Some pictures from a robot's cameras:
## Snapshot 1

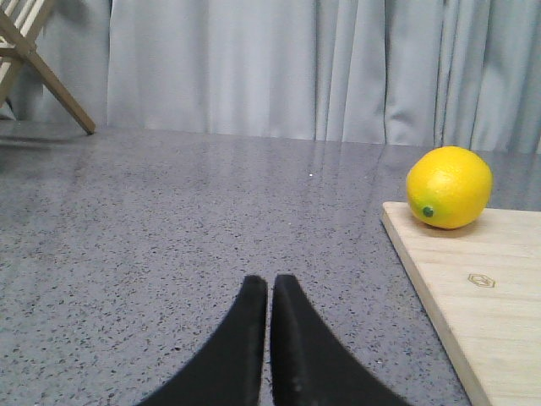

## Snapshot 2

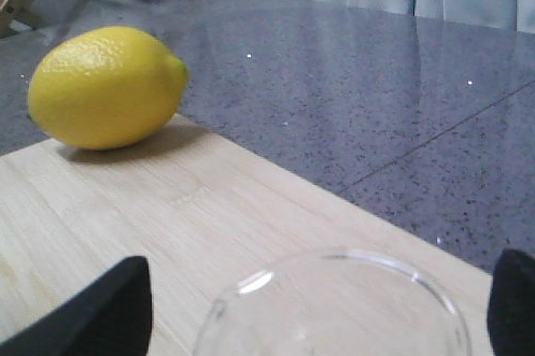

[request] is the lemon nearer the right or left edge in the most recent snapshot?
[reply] Left.
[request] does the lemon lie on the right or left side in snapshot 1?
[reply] Right.
